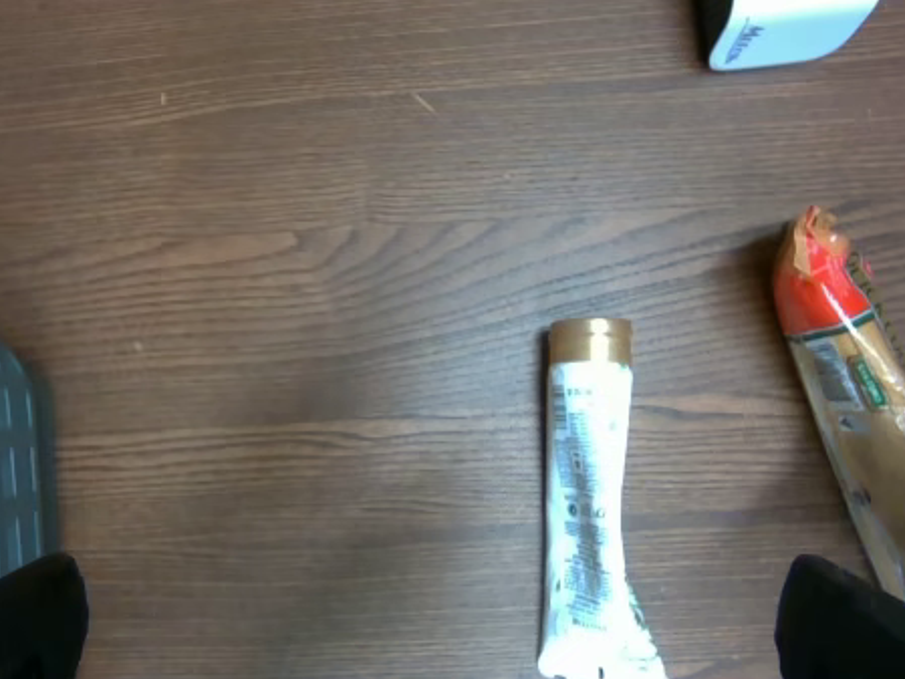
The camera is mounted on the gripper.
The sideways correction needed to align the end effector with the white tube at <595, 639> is 10 centimetres to the right.
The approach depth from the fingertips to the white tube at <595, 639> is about 19 centimetres.
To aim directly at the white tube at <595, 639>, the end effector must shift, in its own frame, down.
